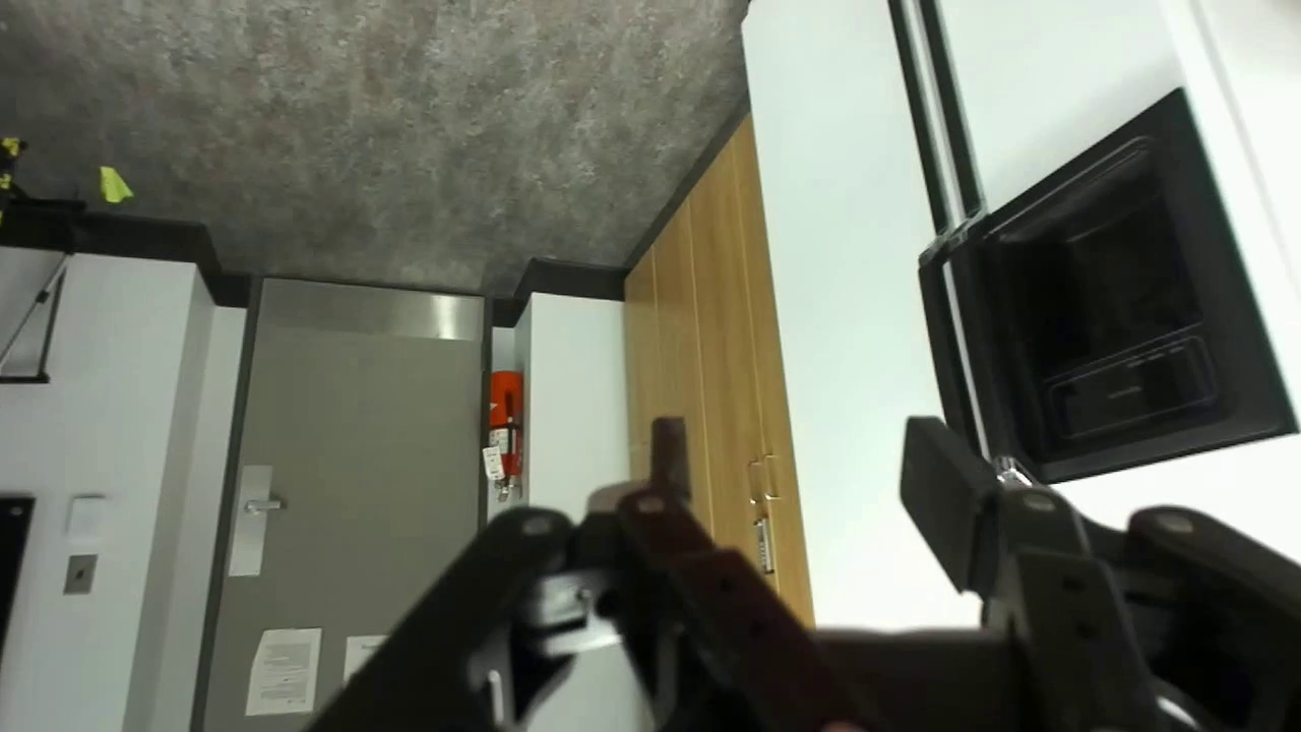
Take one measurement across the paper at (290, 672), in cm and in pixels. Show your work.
Real span ≈ 23.6 cm
Opposite edges: (251, 668), (318, 675)
Span in the image = sqrt((318 - 251)^2 + (675 - 668)^2) = 67 px
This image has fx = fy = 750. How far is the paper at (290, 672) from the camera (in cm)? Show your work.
Distance = focal length * real span / span in the image = 750 * 23.6 / 67 = 264.2 cm
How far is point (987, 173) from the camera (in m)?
0.970
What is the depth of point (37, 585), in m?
2.465
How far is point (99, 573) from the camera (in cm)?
252.0
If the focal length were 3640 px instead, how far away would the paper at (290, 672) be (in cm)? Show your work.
Distance = focal length * real span / span in the image = 3640 * 23.6 / 67 = 1282.1 cm
